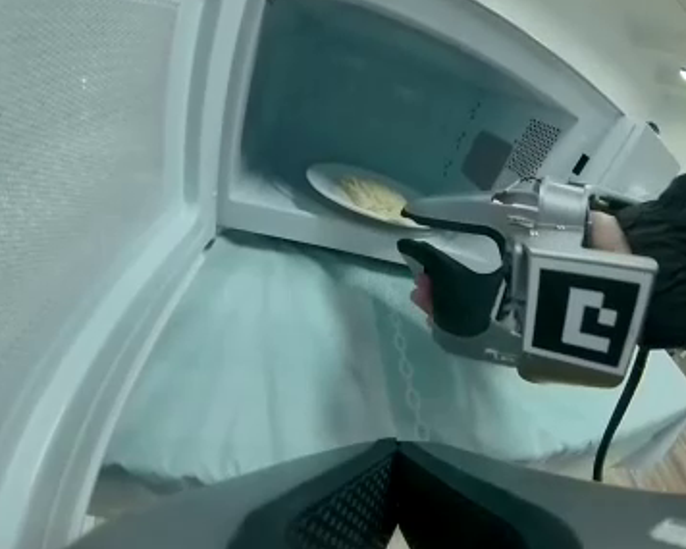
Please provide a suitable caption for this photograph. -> A hand-held gripper reaches towards a plate of pale food inside an open microwave.
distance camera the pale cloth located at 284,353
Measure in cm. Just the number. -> 19.8
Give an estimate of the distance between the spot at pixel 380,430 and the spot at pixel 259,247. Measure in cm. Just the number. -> 19.6
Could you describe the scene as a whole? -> A white microwave stands with its door open, and a plate holding pale, shredded-looking food rests at its opening. A person in a dark sleeve operates a grey and black gripper bearing a square black-and-white marker next to the plate. A pale blue-green cloth covers the surface in front of the microwave, and part of another device is visible at the bottom edge.
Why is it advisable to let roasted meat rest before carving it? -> Resting allows the juices to redistribute and thicken, so that less liquid is lost when the meat is carved.
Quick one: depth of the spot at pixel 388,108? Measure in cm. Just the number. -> 39.7
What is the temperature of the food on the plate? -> The temperature of the food cannot be determined from the photograph.
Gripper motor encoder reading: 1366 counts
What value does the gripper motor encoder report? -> 1366 counts
